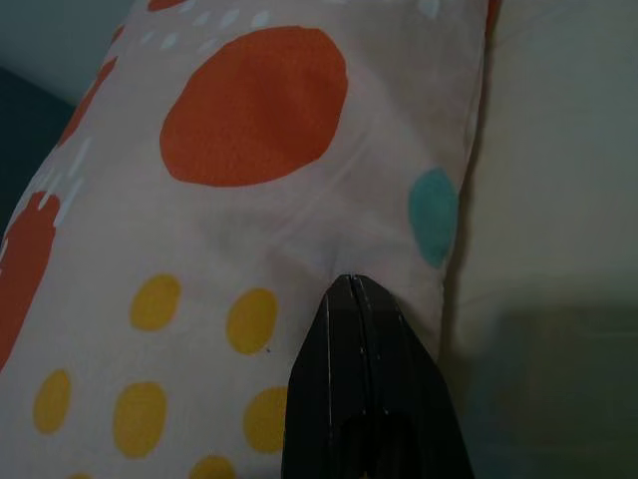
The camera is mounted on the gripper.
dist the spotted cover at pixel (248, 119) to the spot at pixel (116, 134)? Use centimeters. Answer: 5.8 cm
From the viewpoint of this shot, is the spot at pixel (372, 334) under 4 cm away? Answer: no
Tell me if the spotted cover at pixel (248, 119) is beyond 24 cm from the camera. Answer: no
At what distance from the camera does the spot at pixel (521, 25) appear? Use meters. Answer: 0.158 m
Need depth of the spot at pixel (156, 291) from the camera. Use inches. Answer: 4.4 in
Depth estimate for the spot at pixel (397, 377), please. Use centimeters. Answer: 7.0 cm
